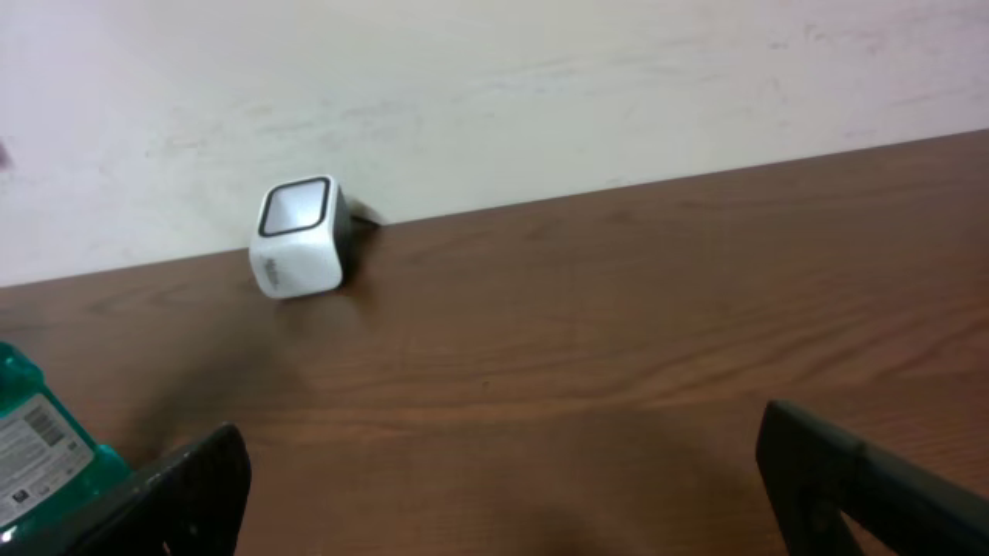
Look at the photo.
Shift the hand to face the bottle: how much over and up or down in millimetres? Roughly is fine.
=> Lining up the fingers on the bottle means moving them 246 mm to the left and 147 mm down.
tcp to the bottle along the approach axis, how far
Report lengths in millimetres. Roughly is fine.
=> The forward offset of the bottle from the gripper's fingertips along the approach axis is 138 mm.
